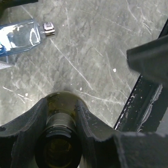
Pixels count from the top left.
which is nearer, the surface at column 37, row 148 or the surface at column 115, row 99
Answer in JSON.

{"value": "surface at column 37, row 148"}

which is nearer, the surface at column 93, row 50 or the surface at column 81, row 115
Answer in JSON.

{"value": "surface at column 81, row 115"}

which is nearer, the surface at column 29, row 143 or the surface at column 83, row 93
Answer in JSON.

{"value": "surface at column 29, row 143"}

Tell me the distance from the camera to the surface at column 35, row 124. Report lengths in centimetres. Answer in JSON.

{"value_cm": 9.0}

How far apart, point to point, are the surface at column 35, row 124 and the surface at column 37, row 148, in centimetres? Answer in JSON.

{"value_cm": 1.6}

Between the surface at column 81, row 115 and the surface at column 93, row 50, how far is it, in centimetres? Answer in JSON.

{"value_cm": 32.3}

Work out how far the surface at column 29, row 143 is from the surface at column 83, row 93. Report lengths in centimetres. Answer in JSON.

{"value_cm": 33.5}

